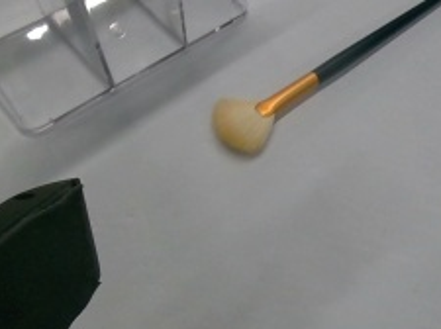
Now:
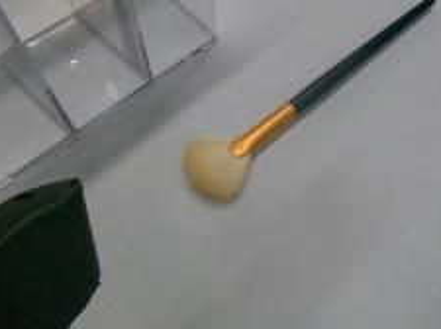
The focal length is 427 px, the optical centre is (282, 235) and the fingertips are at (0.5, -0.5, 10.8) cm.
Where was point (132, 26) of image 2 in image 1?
out of view
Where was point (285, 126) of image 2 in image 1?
[308, 92]
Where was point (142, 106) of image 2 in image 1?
[175, 68]
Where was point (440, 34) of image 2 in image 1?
out of view
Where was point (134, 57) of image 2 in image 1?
[172, 24]
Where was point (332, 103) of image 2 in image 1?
[352, 76]
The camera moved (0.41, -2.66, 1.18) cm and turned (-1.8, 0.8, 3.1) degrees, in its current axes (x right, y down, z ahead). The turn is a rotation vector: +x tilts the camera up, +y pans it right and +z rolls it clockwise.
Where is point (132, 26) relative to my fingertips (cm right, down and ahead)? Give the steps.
Same point in image 1: out of view, so can't triangulate
Depth by eye ~ 16.3 cm
Right of the camera = (x - centre x) * depth / focal length = (132 - 282) * 16.3 / 427 = -5.7 cm
Down from the camera = (y - centre y) * depth / focal length = (26 - 235) * 16.3 / 427 = -8.0 cm
From the fingertips = (right, down, depth) - fingertips = (-5.7, -8.0, 16.3) - (0.5, -0.5, 10.8) = (-6.2, -7.5, 5.5) cm
Between the fingers? no
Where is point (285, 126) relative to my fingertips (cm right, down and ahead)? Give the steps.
Same point in image 1: (308, 92)
Lens distortion: small
With the camera's turn undone = (308, 92) rotated by (1.8, -0.8, -3.1) degrees = (294, 76)
Disparity in y = 76 - 126 = -50 px
Pixels from centre = 76 - 235 = -159 px
Depth = (focal length * move down - pixels from centre * move ahead) / disparity = (427 * (-2.66) - (-159) * 1.18) / (-50) = (-1135.82 - (-187.62)) / (-50) = -948.2 / (-50) = 19.0 cm
Right of the camera = (x - centre x) * depth / focal length = (285 - 282) * 19.0 / 427 = 0.1 cm
Down from the camera = (y - centre y) * depth / focal length = (126 - 235) * 19.0 / 427 = -4.9 cm
From the fingertips = (right, down, depth) - fingertips = (0.1, -4.9, 19.0) - (0.5, -0.5, 10.8) = (-0.4, -4.4, 8.2) cm
Between the fingers? no
